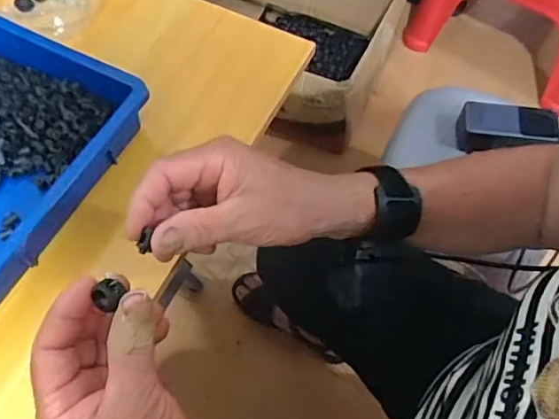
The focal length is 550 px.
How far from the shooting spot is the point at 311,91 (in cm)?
99.1

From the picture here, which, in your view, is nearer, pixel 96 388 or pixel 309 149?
pixel 96 388

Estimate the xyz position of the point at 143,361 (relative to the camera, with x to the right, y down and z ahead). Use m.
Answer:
(-0.069, 0.078, 0.283)

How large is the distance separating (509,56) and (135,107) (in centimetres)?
107.1

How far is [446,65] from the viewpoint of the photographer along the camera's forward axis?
4.082 feet

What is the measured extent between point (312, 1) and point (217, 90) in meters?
0.65

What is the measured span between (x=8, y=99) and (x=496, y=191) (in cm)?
45.1

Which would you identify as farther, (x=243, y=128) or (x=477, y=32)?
(x=477, y=32)

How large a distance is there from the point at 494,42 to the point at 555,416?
4.061 feet

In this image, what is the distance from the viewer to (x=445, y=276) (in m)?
0.55

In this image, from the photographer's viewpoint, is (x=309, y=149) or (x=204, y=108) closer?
(x=204, y=108)

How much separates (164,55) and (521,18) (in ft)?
3.19

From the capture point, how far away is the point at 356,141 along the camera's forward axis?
1.16 meters

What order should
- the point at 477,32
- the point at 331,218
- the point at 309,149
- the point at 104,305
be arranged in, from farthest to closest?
the point at 477,32, the point at 309,149, the point at 331,218, the point at 104,305

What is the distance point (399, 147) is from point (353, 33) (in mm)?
534

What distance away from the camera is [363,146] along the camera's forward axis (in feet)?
3.83

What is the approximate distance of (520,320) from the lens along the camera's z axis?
1.007 feet

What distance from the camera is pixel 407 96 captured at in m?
1.24

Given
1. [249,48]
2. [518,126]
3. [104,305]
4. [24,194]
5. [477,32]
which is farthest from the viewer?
[477,32]

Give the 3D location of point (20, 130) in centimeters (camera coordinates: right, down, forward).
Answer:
(-24.3, -7.4, 53.0)

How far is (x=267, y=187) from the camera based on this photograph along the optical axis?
32.6cm

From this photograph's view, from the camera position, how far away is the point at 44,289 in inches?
21.79

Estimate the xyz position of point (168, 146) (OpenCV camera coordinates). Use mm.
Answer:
(-135, -76, 681)
